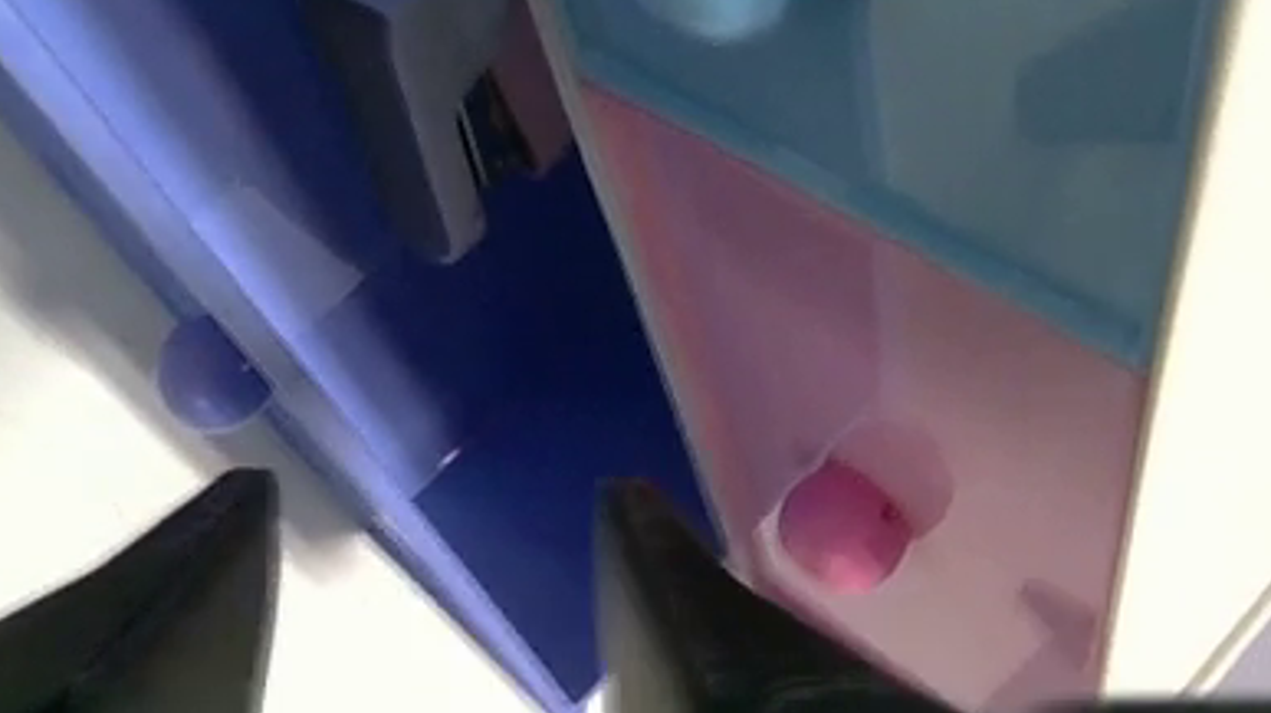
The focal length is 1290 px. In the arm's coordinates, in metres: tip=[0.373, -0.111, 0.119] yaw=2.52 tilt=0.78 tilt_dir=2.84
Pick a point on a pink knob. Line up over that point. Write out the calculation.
Pink knob: at (842, 527)
Where the gripper would land: (256, 364)
Offset right in the picture ≈ 0.061 m
Offset up in the picture ≈ -0.030 m
Picture right, in the arm's axes = (cos(yaw), sin(yaw)) = (cos(2.52), sin(2.52)) = (-0.813, 0.582)
Picture up, in the arm's axes = (-sin(yaw), cos(yaw)) = (-0.582, -0.813)
Move = offset right * picture right + offset up * picture up = 0.061 * (-0.813, 0.582) + (-0.030) * (-0.582, -0.813) = (-0.032, 0.060) m
New position = tip + move = (0.373, -0.111) + (-0.032, 0.060) = (0.341, -0.051) m
Distance to move = sqrt((-0.032)^2 + 0.060^2) = 0.068 m
Lined up before moving (within 0.02 m)? 0.068 >= 0.02, so no
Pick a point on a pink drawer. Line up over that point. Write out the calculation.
Pink drawer: at (914, 451)
Where the gripper would land: (256, 364)
Offset right in the picture ≈ 0.057 m
Offset up in the picture ≈ -0.007 m
Picture right, in the arm's axes = (cos(yaw), sin(yaw)) = (cos(2.52), sin(2.52)) = (-0.813, 0.582)
Picture up, in the arm's axes = (-sin(yaw), cos(yaw)) = (-0.582, -0.813)
Move = offset right * picture right + offset up * picture up = 0.057 * (-0.813, 0.582) + (-0.007) * (-0.582, -0.813) = (-0.042, 0.039) m
New position = tip + move = (0.373, -0.111) + (-0.042, 0.039) = (0.331, -0.072) m
Distance to move = sqrt((-0.042)^2 + 0.039^2) = 0.057 m
Lined up before moving (within 0.02 m)? 0.057 >= 0.02, so no
